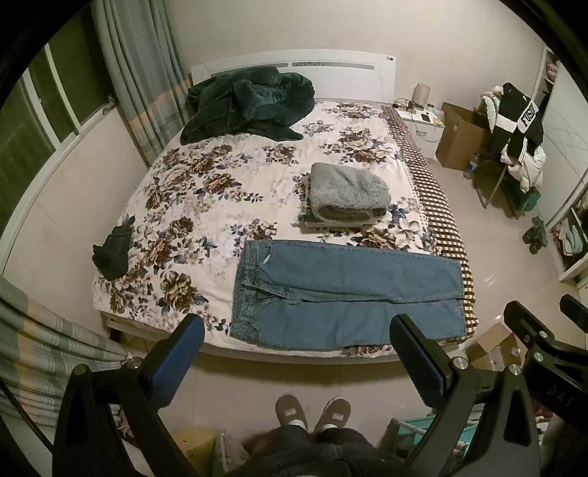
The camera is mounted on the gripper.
Q1. Tell me the depth offset from the point at (129, 317) to the floral cover located at (206, 191). Report lengths in inches.
A1. 12.6

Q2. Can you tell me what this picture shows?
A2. A bedroom seen from above, with clothes and folded fabric on a flowery bed, a person's feet in slippers below it, and black robot arms reaching in from the near side.

Q3. please estimate depth for the dark green blanket located at (250, 104)
Report lengths in inches.
A3. 47.3

Q4. What's the depth of the small dark garment located at (111, 252) in this frame (inches)?
A4. 32.8

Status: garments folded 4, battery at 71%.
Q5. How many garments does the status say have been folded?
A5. 4 garments

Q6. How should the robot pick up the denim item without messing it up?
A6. Grip its edges gently and lift slowly.

Q7. Are the camera and the point at (392, 177) separated by more than 96 in?
A7. Nope.

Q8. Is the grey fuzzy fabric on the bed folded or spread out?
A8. It is folded into a neat stack.

